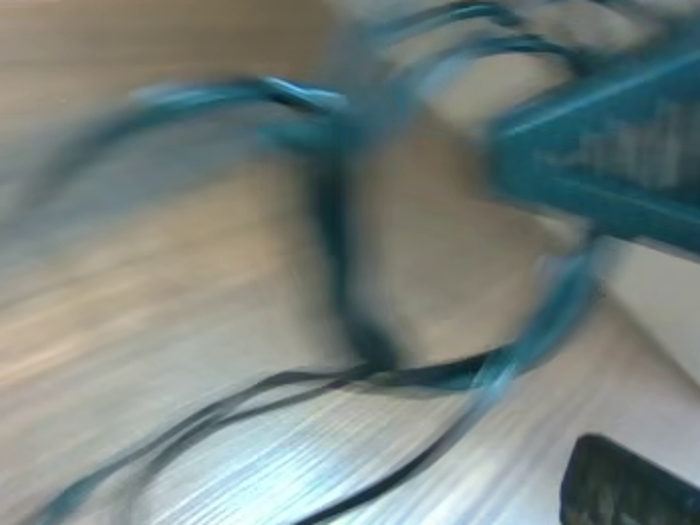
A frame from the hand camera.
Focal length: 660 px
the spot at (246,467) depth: 44.7 centimetres
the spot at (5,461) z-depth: 36.4 centimetres
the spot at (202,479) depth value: 42.5 centimetres
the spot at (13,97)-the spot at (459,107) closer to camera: the spot at (13,97)
